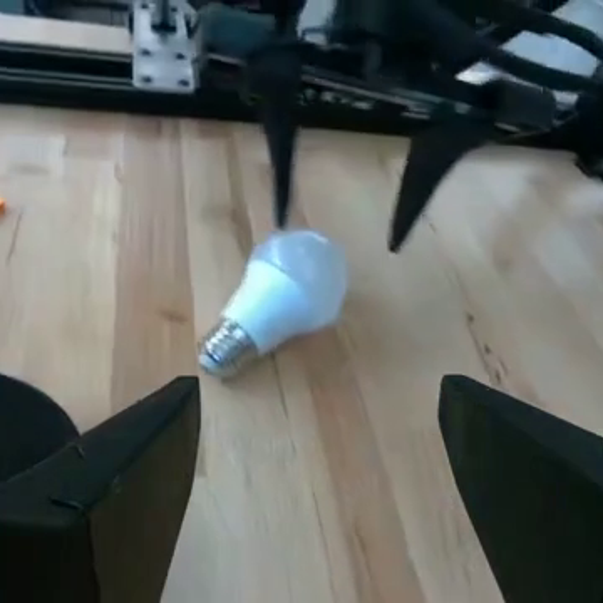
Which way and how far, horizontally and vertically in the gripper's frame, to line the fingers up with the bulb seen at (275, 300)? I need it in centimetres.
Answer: left: 1.2, then down: 3.6
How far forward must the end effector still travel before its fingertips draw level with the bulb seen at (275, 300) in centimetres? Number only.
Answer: 16.3
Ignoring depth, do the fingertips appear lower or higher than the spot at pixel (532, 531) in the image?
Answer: higher
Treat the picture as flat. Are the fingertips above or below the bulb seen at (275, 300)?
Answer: below
